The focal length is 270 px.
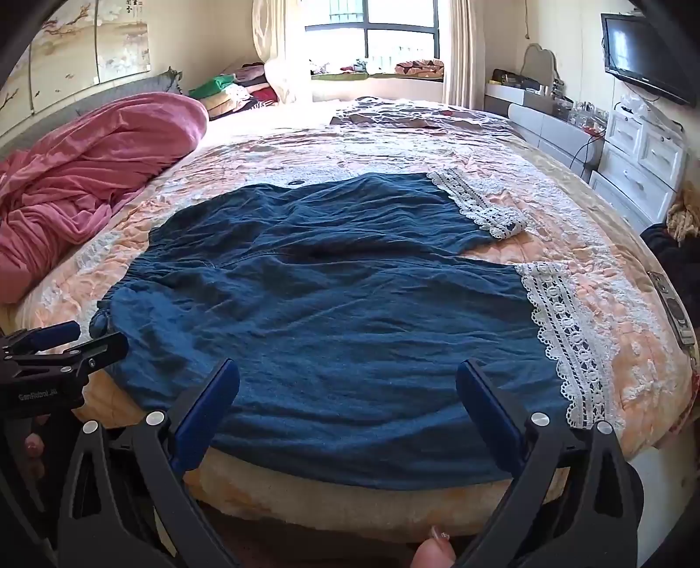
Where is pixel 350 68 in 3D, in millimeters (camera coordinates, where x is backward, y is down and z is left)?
(-2177, -2361, -27)

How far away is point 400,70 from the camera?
206.0cm

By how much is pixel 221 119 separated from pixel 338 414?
82.22 inches

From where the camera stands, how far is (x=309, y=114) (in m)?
1.094

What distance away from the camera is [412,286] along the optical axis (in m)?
0.223

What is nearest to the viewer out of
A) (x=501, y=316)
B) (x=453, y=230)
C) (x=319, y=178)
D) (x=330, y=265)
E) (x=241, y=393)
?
(x=241, y=393)

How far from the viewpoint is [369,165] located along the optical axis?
48.4cm

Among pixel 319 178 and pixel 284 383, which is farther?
pixel 319 178

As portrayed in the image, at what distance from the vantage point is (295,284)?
0.234 m

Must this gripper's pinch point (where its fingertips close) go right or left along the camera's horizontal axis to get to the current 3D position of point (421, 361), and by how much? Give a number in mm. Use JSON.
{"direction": "right", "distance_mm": 49}

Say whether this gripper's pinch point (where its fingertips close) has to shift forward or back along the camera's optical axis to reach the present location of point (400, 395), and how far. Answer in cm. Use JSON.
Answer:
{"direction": "forward", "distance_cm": 2.6}

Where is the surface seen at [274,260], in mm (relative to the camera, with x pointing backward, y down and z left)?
(-247, -26, 70)

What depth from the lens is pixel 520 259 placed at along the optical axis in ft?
0.850

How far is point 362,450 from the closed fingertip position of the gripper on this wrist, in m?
0.056

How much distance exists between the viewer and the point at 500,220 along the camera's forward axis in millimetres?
311

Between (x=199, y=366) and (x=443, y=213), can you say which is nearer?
(x=199, y=366)

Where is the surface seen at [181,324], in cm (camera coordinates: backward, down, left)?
(-20.2, 3.3, 14.6)

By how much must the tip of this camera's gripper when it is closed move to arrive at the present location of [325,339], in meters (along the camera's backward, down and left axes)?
(-0.064, 0.001, 0.017)

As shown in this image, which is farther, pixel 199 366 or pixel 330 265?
pixel 330 265

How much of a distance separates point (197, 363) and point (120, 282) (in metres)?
0.187

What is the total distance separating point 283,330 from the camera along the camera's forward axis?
0.658 feet

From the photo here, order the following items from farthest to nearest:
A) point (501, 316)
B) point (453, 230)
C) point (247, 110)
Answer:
1. point (247, 110)
2. point (453, 230)
3. point (501, 316)

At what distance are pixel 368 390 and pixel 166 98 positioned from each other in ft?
3.412

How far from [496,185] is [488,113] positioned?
6.754 ft

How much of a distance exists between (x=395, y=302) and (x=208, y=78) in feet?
9.634

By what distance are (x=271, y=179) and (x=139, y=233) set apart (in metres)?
0.275

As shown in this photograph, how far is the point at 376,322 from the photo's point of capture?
200 mm
